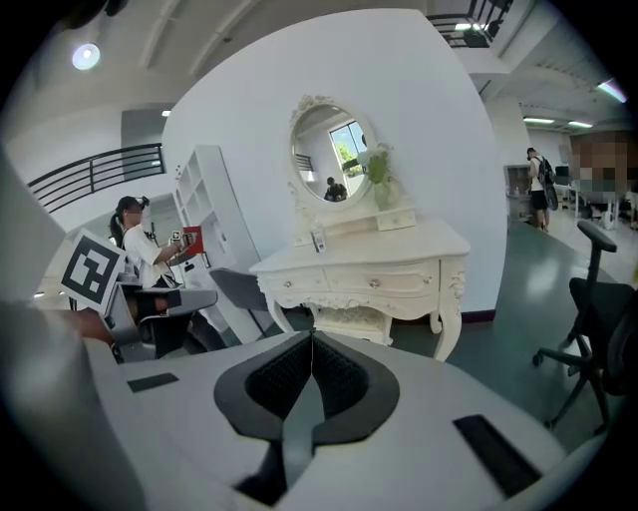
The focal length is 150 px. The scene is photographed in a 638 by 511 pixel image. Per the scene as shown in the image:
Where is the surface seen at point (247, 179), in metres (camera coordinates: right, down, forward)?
(-0.569, -0.646, 1.140)

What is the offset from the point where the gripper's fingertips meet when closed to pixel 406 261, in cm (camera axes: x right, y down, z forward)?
(27.3, -3.5, 29.8)

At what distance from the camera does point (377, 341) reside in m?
0.614

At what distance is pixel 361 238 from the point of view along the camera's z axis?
0.691 metres

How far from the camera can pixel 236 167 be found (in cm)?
114.7

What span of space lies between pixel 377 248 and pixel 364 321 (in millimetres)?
362

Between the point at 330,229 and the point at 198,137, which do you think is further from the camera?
the point at 198,137

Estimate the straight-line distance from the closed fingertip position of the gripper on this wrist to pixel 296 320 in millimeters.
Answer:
1485

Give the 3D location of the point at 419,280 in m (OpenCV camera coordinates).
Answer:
(0.317, 0.077, 0.407)

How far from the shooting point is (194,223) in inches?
58.74

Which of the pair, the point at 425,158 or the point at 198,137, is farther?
the point at 198,137

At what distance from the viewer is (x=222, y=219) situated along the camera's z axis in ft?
3.969

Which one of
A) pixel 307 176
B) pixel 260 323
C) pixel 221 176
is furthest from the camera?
pixel 260 323

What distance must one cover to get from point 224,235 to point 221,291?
49.4 cm

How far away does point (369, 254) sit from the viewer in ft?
1.626

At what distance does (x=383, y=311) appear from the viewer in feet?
1.691

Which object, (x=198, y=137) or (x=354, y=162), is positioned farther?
(x=198, y=137)

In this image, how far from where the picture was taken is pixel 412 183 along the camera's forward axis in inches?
25.28

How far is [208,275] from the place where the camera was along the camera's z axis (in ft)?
3.478

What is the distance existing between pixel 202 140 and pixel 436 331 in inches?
109.96

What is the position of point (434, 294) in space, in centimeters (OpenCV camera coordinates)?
(38.0, 12.6, 40.5)

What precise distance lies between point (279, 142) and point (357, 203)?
2.226 feet

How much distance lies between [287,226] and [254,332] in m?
1.063

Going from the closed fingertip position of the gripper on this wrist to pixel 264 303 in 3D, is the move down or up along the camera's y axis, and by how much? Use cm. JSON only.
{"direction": "down", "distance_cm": 27.7}

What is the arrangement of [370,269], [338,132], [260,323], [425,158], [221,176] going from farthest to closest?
[260,323]
[221,176]
[338,132]
[425,158]
[370,269]

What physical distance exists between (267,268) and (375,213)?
0.609 meters

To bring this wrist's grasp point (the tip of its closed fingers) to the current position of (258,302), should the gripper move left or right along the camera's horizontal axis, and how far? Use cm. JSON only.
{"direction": "left", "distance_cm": 38.6}
